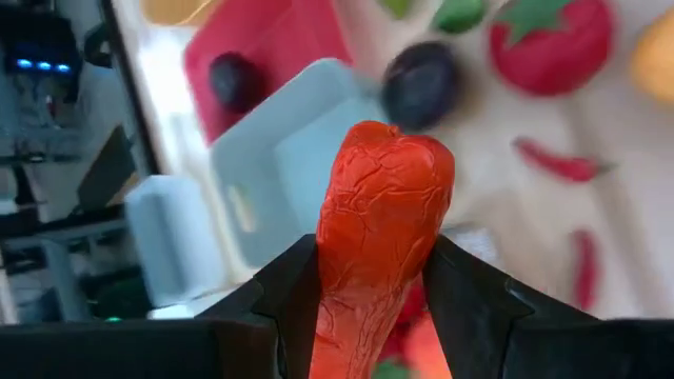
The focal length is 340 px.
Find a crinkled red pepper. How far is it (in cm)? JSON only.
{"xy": [381, 226], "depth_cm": 8.9}
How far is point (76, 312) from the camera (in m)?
2.39
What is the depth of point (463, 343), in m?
0.08
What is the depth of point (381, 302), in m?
0.10
